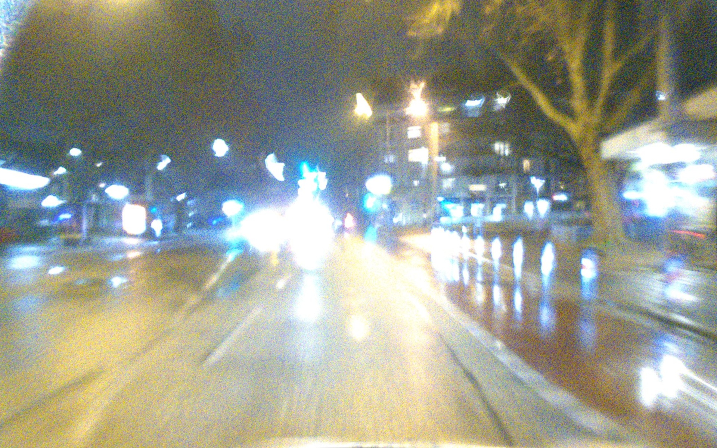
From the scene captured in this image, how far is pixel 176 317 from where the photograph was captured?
27.2 feet

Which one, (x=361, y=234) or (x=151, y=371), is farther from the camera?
(x=361, y=234)

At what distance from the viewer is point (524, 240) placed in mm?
14866

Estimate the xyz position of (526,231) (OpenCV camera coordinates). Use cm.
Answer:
(399, 26, 1481)

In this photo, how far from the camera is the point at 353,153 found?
57.6 metres

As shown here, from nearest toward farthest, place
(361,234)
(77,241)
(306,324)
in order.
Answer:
1. (306,324)
2. (77,241)
3. (361,234)

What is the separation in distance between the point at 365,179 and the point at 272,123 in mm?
11250

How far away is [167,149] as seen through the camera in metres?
46.2

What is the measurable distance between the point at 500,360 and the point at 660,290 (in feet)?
14.0

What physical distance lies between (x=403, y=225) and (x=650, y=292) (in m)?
48.8

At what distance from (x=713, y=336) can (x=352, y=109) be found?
2092cm

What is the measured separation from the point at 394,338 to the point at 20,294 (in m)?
7.94

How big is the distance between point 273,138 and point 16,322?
187ft

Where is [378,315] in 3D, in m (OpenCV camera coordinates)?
(0.20, 1.27, 8.46)

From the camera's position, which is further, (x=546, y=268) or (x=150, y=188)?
(x=150, y=188)

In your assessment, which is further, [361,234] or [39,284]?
[361,234]

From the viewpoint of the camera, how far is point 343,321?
802cm

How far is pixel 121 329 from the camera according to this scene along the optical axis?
293 inches

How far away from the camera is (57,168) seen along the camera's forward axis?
37.3m

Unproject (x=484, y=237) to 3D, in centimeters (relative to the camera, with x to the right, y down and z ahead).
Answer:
(376, 52, 1885)

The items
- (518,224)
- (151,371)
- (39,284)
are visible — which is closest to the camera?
(151,371)

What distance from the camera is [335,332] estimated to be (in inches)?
290

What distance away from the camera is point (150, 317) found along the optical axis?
8187 mm
